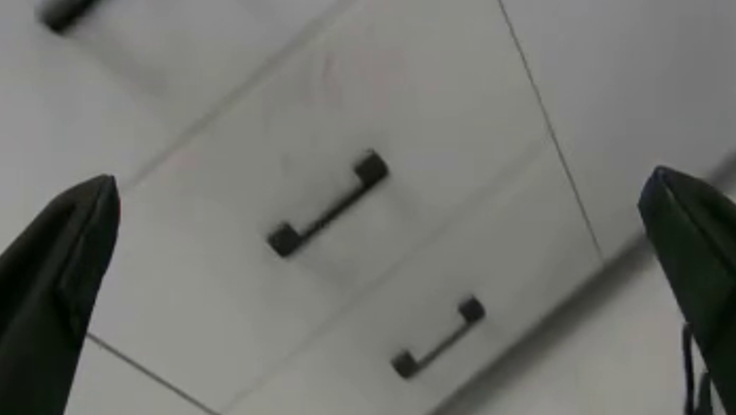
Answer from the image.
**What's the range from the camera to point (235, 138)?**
The depth is 0.430 m.

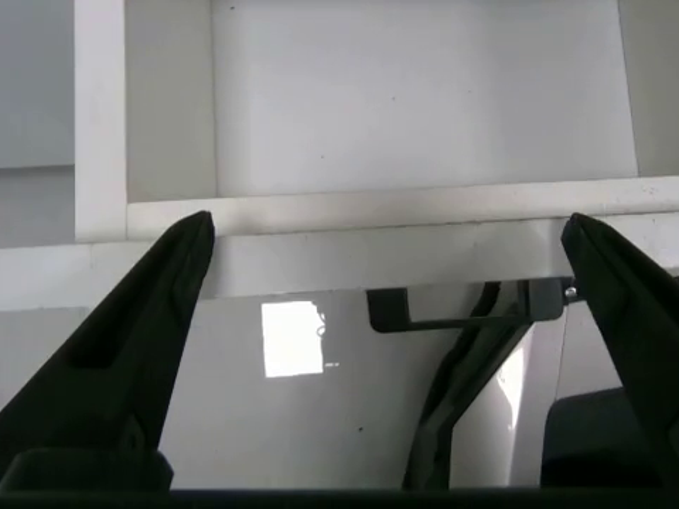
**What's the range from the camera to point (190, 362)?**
The depth is 0.619 m.

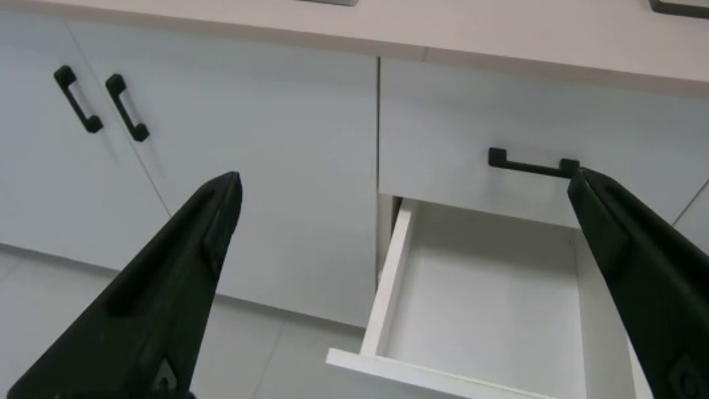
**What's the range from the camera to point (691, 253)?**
The depth is 0.086 m.

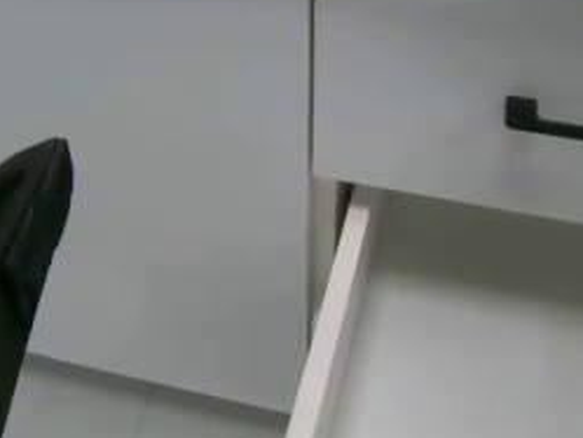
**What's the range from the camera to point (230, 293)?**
The depth is 0.753 m.

